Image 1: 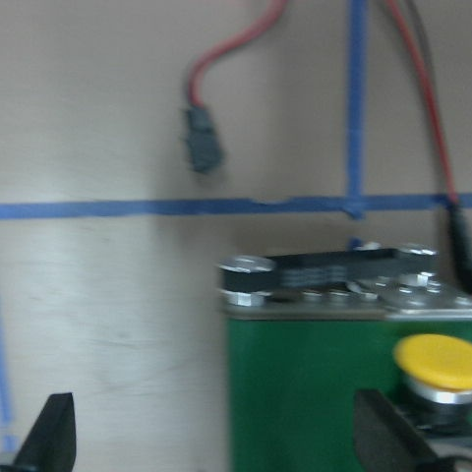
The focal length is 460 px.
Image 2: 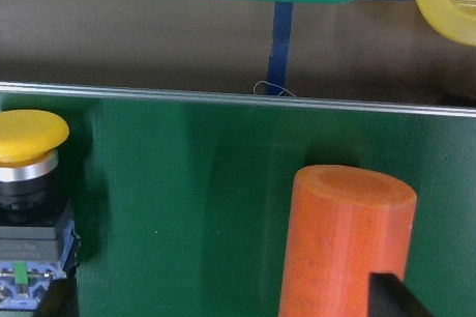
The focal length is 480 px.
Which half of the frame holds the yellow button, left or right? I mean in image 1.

right

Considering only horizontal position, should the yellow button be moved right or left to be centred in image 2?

right

